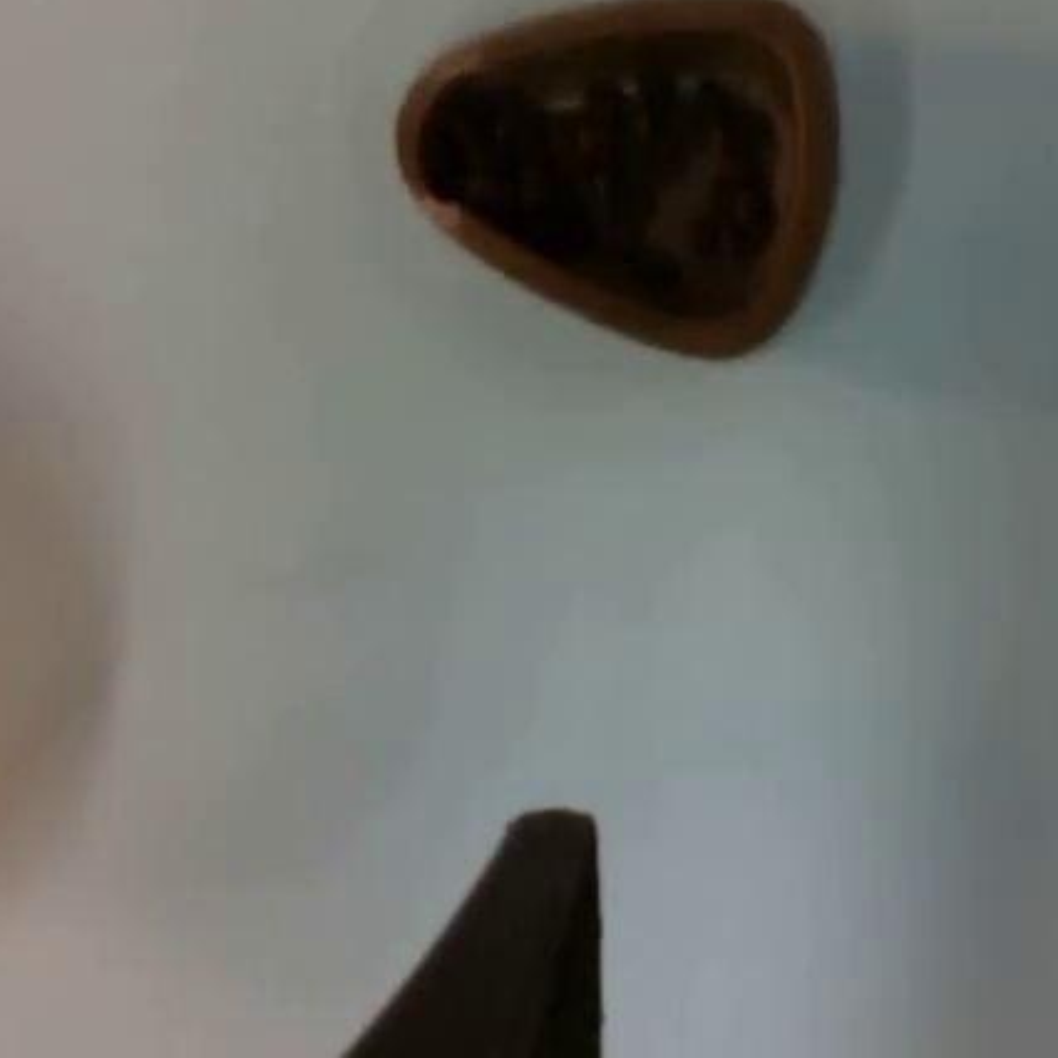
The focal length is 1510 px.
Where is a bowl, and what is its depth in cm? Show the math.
Position in the image: (632, 152)
Endpoints: (403, 173), (835, 173)
Apparent size = 835 - 403 = 432 px
Actual size ≈ 9.4 cm
Depth = focal length × actual size / apparent size = 1510 × 9.4 / 432 = 32.9 cm
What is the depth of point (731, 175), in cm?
33.9
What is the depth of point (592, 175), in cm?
33.9
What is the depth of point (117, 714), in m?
0.36
